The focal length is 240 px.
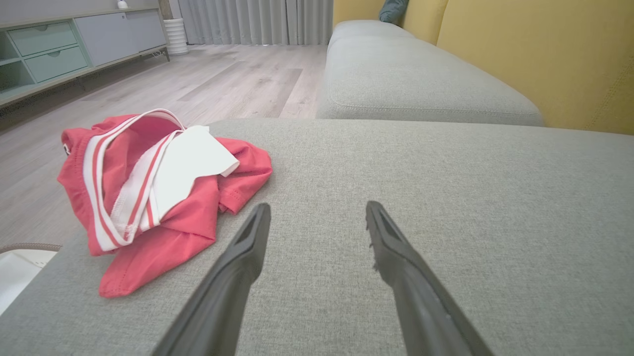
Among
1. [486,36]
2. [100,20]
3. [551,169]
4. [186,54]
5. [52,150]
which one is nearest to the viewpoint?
[551,169]

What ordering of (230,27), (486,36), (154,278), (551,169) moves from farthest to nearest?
(230,27) → (486,36) → (551,169) → (154,278)

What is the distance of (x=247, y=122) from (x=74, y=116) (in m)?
1.694

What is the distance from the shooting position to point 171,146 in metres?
0.262

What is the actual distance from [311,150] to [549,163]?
292 mm

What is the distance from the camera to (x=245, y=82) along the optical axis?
1.894 meters

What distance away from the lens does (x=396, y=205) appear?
0.232m

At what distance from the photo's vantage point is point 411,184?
10.09 inches

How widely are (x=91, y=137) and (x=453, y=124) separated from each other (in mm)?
481

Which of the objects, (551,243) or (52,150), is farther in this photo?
(52,150)

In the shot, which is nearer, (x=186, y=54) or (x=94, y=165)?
(x=94, y=165)

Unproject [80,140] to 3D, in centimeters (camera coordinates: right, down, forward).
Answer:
(-20.9, -4.3, 20.5)

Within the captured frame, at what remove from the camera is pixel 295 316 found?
16.2cm

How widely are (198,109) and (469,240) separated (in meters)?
1.583

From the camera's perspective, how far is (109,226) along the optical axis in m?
0.182

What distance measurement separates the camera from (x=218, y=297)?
0.064 metres

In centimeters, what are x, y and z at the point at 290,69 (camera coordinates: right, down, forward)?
(-24.1, -109.4, 220.9)

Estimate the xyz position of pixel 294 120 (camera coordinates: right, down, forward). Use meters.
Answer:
(-0.039, -0.120, 0.426)

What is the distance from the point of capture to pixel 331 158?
30.1 cm

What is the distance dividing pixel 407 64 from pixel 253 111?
0.942 metres

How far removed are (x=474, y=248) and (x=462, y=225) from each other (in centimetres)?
2.4

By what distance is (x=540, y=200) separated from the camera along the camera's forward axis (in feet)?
0.761

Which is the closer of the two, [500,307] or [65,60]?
[500,307]
